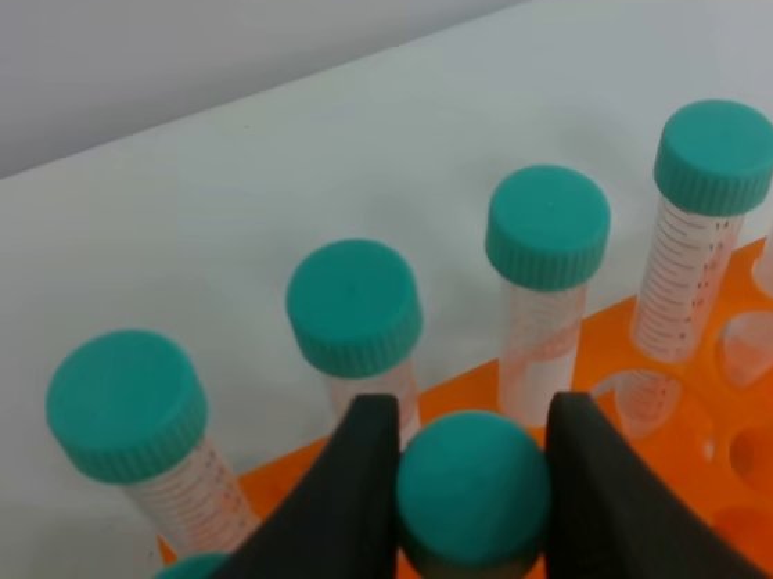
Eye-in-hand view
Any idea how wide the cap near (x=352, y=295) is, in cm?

1.9 cm

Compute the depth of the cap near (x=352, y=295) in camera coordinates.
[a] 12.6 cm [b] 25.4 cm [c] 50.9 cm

a

